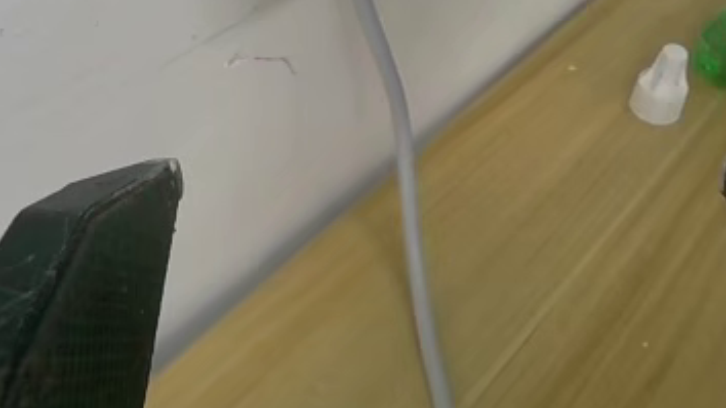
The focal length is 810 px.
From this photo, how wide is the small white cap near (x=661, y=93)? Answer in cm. 2.5
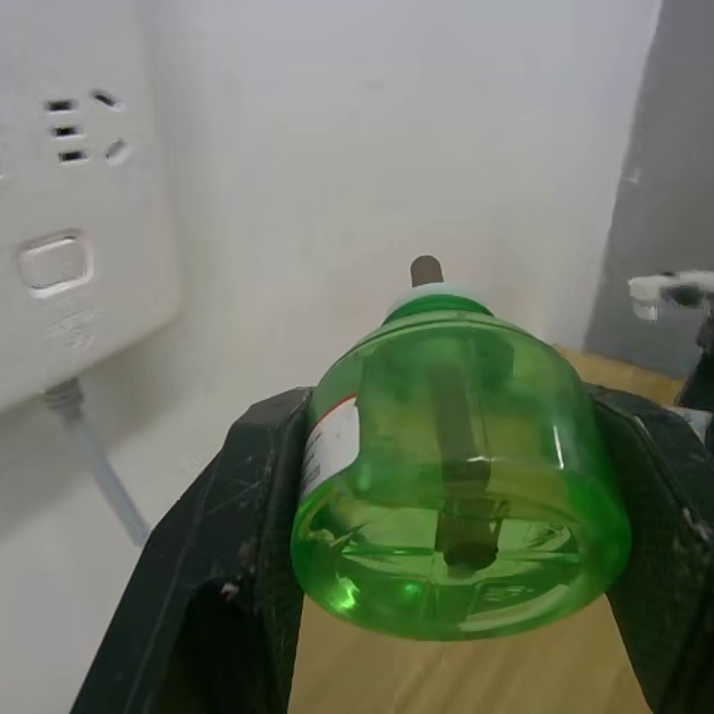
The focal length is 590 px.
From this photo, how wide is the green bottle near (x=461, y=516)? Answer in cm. 4.7
